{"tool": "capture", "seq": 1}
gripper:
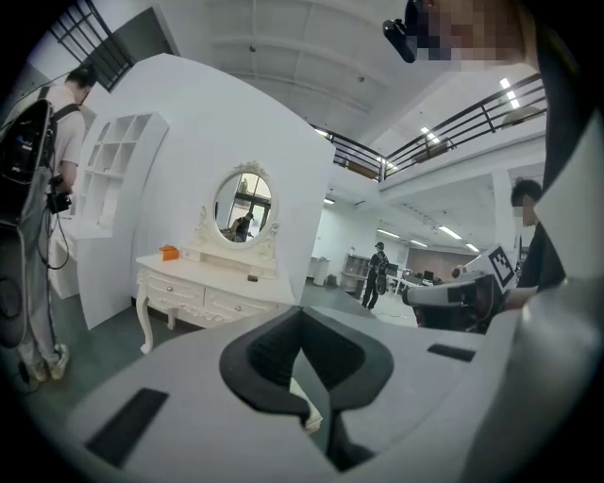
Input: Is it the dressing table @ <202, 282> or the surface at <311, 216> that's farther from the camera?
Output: The surface at <311, 216>
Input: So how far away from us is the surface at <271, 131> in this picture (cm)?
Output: 107.7 cm
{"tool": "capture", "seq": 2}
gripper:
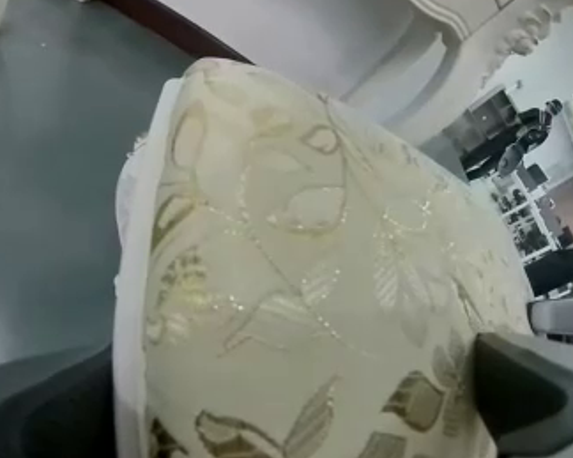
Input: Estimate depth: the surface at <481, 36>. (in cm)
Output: 26.4 cm
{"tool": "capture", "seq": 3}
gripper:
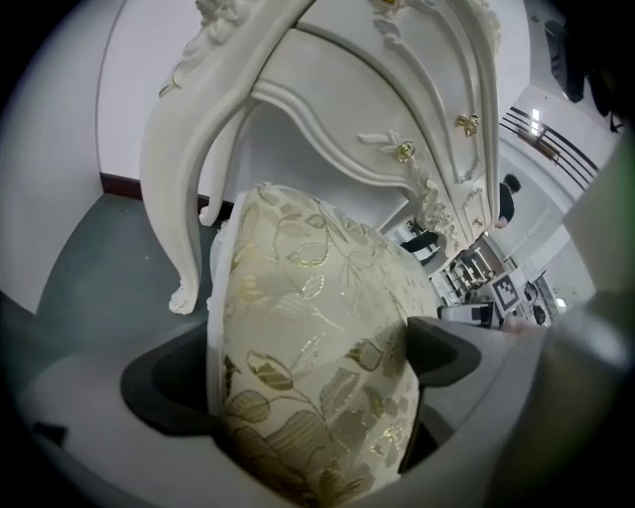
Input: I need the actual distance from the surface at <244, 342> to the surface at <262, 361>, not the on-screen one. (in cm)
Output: 1.4 cm
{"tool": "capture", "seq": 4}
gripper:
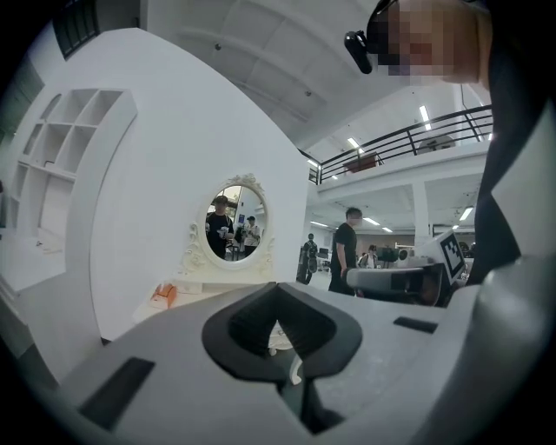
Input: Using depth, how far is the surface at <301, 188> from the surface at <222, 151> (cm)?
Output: 80.0 cm
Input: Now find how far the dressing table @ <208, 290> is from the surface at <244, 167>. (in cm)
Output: 93.3 cm
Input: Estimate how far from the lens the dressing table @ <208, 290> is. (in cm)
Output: 73.5 cm
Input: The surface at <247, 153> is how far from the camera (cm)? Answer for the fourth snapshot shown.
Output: 100.0 cm
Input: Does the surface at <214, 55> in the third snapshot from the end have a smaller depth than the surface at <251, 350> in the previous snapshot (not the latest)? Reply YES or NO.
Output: NO
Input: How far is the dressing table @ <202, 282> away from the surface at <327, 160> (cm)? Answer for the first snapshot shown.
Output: 135.2 cm
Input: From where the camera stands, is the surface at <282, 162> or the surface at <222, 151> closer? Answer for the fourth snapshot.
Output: The surface at <222, 151>
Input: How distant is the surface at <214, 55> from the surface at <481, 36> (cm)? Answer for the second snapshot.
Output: 75.4 cm
